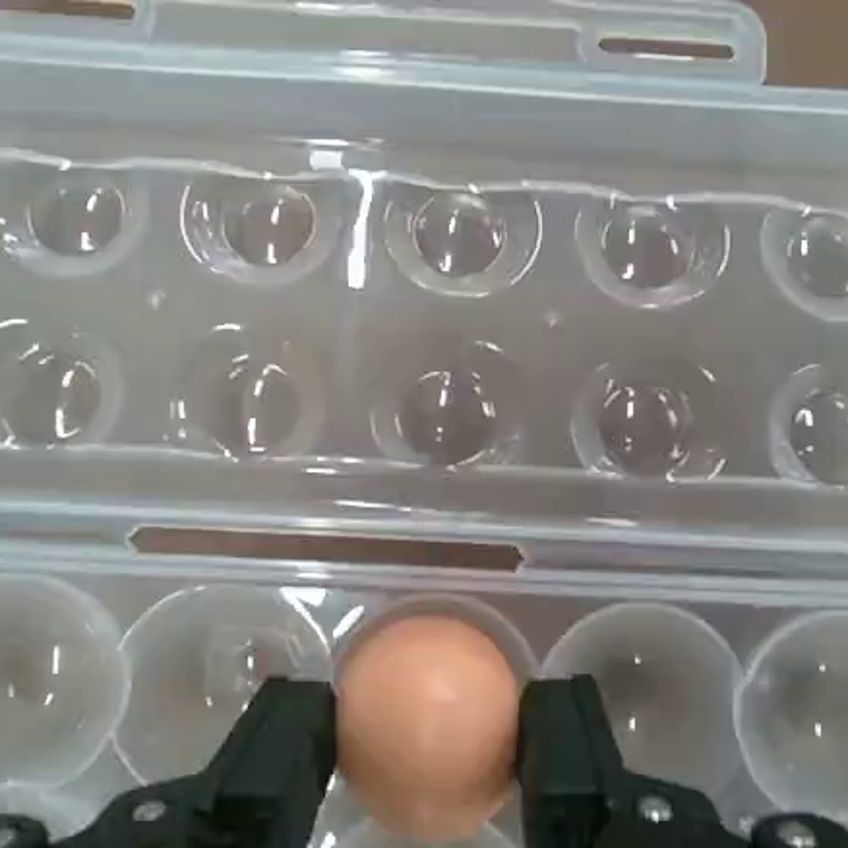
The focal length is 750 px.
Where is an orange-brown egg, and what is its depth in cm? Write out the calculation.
Position in the image: (426, 726)
Opposite edges: (428, 616), (428, 839)
Apparent size = 839 - 616 = 223 px
Real size ~ 3.9 cm
Depth = focal length * real size / apparent size = 750 * 3.9 / 223 = 13.1 cm
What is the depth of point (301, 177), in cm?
18.5
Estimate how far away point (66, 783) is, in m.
0.17
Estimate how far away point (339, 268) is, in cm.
18.3
